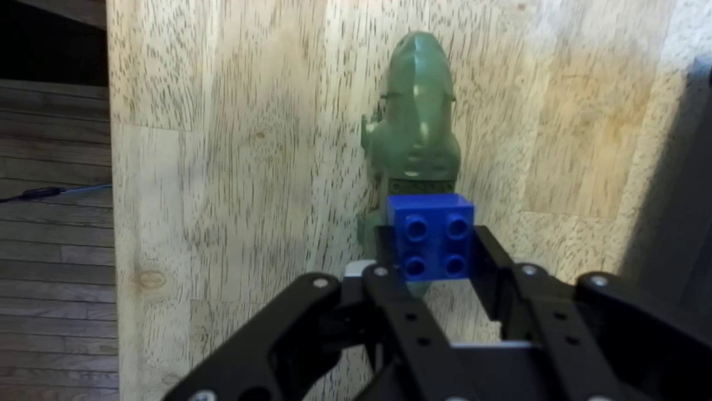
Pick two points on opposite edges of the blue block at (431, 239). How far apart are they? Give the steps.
Real size ≈ 3.5 cm
Opposite edges: (430, 194), (433, 280)
Size in pixels = √((433 − 430)² + (280 − 194)²) = 86 px
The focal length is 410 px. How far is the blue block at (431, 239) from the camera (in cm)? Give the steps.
Distance from the camera = focal length × real size / size in pixels = 410 × 3.5 / 86 = 16.7 cm
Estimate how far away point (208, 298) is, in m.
0.24
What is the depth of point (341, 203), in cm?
23.8
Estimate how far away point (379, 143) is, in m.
0.19
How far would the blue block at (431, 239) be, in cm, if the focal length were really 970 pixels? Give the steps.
Distance from the camera = focal length × real size / size in pixels = 970 × 3.5 / 86 = 39.5 cm
